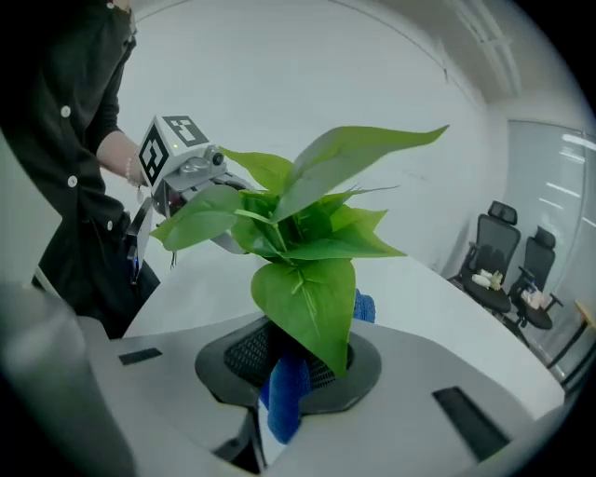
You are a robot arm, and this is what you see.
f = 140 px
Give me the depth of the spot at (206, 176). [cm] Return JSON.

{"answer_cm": 15}

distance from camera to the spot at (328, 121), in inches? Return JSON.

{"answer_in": 20}

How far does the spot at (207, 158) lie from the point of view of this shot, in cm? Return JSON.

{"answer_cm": 15}

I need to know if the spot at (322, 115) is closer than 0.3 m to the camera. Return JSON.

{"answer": false}

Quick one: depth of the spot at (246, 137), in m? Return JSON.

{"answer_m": 0.48}

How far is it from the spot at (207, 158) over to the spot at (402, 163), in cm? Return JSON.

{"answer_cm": 92}

